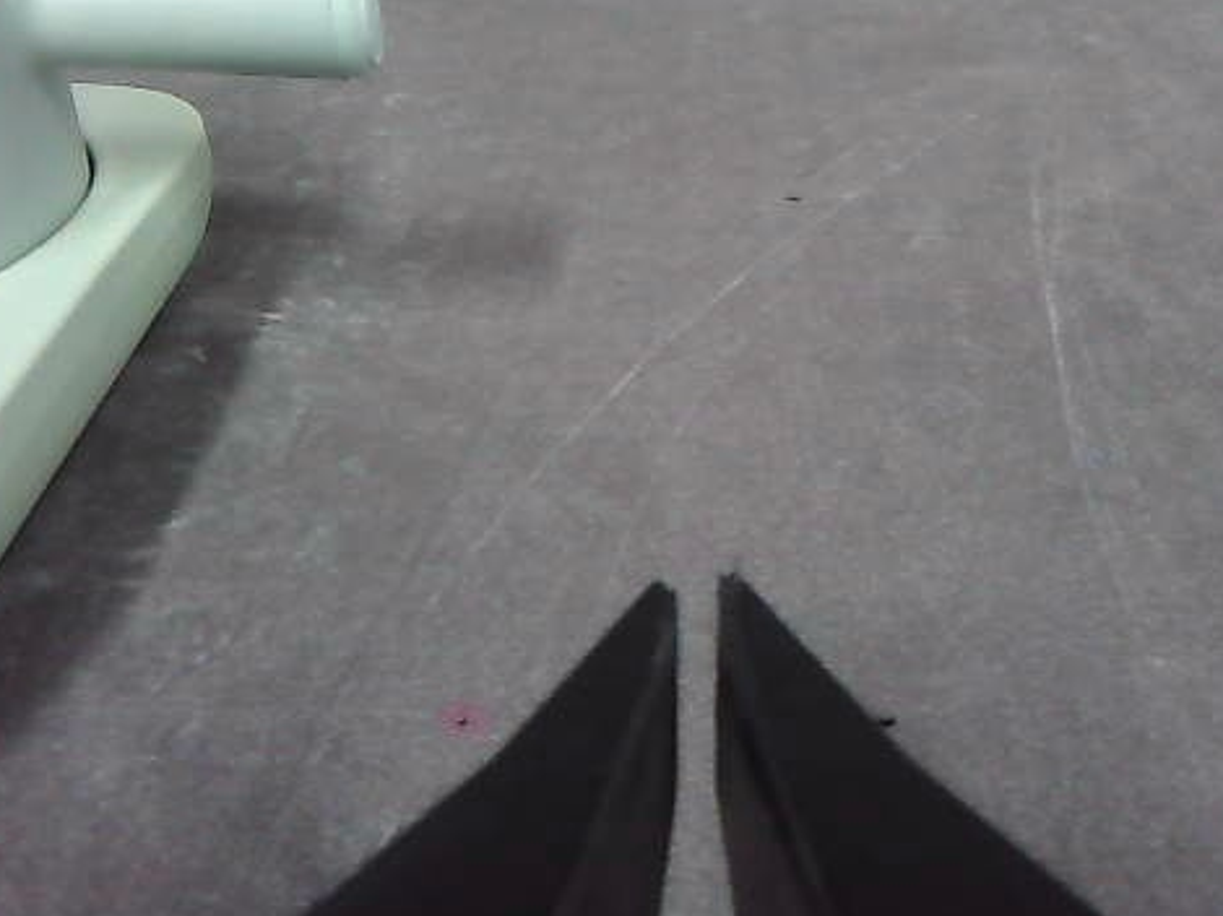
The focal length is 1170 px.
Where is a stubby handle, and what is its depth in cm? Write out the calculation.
Position in the image: (264, 11)
Edges: (24, 13), (378, 13)
Size in pixels = 378 - 24 = 354 px
True size ≈ 8.2 cm
Distance = focal length · true size / size in pixels = 1170 · 8.2 / 354 = 27.1 cm
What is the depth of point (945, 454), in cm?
32.6
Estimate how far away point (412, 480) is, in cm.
31.0
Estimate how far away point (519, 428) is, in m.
0.33
